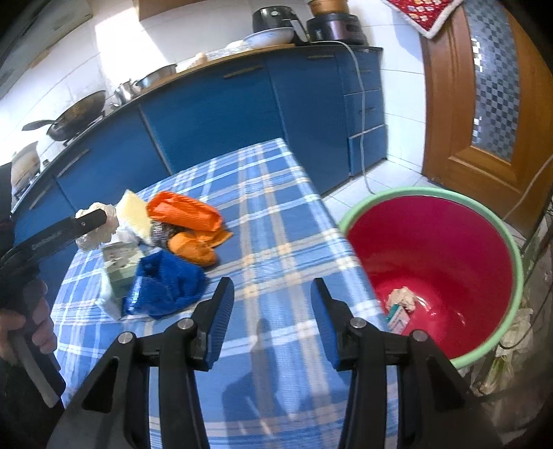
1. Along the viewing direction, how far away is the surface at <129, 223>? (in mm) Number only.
257
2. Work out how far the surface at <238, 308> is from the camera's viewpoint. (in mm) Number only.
171
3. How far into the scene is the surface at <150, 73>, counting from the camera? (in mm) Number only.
585
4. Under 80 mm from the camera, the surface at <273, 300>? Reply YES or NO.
NO
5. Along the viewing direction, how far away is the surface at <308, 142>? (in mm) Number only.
887
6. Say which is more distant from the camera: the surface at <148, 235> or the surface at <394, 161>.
surface at <394, 161>
